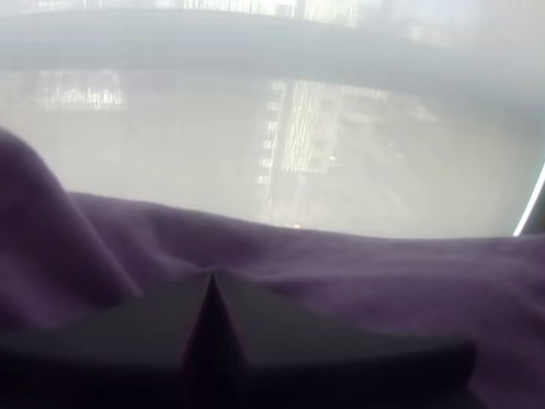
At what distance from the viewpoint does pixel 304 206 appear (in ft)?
1.33

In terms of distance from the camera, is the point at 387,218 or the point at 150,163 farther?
the point at 387,218

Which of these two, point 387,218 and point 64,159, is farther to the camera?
point 387,218

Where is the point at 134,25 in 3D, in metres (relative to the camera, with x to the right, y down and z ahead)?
(-0.114, -0.153, 0.279)

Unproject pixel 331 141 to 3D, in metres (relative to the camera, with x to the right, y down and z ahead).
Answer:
(0.060, -0.062, 0.374)

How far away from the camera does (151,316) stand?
0.06 metres

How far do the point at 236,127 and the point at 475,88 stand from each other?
273 mm

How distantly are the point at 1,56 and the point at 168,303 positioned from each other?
329 millimetres

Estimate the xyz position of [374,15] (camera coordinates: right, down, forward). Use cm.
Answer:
(10.1, -17.3, 31.3)

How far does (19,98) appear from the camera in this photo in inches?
11.00

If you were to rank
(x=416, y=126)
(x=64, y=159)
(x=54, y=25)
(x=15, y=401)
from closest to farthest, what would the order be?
(x=15, y=401) → (x=54, y=25) → (x=64, y=159) → (x=416, y=126)

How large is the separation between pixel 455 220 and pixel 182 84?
38.5cm

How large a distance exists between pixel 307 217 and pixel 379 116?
0.438ft

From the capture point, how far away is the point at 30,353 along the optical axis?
0.110ft

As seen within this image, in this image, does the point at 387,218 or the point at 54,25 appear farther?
the point at 387,218

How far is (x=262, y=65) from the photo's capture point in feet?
1.06

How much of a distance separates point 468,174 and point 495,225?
12.7 centimetres

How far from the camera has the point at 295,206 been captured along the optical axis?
403mm

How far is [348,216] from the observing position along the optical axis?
426 mm

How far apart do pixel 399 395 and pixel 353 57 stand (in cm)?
33.8

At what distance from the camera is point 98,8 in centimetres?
26.4

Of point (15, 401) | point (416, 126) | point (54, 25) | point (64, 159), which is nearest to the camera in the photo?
point (15, 401)

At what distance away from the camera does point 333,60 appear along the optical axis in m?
0.33
